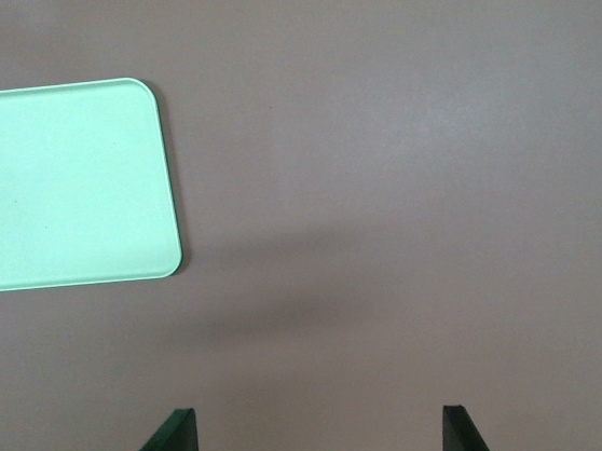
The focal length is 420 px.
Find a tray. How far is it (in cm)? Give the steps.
Location: (87, 210)
Edges: (75, 83), (91, 282)
Span in the image = √((91 − 75)² + (282 − 83)²) = 200 px
True span ≈ 26.9 cm
Depth = focal length × true span / span in the image = 420 × 26.9 / 200 = 56.5 cm
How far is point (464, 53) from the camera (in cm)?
52.1
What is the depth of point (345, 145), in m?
0.549
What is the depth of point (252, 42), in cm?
52.8
